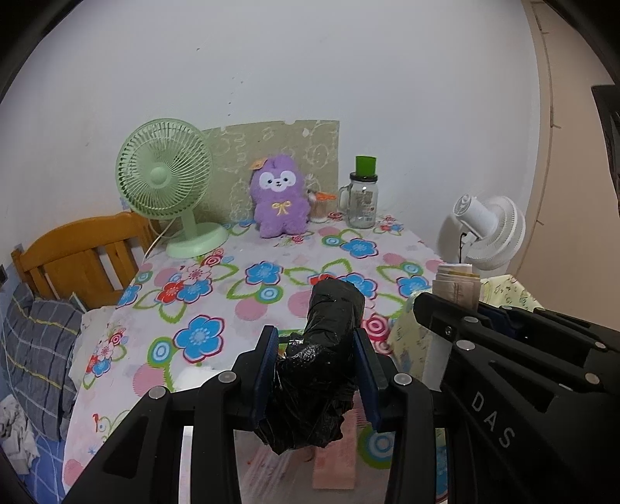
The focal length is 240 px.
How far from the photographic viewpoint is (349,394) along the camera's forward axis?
100 millimetres

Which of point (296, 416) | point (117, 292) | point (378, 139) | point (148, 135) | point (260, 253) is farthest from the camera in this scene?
point (117, 292)

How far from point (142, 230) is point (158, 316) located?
387mm

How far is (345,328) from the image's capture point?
0.11 meters

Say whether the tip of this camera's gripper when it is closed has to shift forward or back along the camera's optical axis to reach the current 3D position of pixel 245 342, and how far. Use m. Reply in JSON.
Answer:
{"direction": "forward", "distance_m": 0.183}

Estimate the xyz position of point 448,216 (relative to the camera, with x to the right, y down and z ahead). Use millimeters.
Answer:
(538, -214, 819)

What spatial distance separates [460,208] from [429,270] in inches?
15.59

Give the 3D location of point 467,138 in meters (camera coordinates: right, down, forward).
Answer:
(0.578, -0.493, 0.647)

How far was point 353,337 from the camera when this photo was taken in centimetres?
10.9

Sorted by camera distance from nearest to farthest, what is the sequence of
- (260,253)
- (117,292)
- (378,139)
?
(260,253) → (378,139) → (117,292)

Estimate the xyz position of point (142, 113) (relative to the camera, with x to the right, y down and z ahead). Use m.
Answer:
(-0.477, -0.441, 0.428)

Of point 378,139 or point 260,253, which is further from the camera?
point 378,139

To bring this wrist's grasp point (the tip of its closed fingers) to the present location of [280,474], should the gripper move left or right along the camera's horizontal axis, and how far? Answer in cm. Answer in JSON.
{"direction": "left", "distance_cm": 3.1}

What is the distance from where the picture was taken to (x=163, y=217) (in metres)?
0.43

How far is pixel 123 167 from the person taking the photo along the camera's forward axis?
1.084ft

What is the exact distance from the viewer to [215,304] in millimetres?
378

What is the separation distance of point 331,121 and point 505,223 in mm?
648

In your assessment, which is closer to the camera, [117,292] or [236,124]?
[236,124]

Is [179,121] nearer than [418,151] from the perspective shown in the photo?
Yes

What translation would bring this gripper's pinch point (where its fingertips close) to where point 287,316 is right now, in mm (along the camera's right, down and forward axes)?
(-38, 34, 226)

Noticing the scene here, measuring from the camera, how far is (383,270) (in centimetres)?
45.3

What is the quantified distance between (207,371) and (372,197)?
0.52 metres

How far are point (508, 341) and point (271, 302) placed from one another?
35.1 centimetres

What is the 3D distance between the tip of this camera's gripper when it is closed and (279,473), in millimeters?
171

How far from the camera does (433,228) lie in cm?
83.6

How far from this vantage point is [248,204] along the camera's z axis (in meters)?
0.66

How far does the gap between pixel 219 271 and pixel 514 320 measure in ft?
1.56
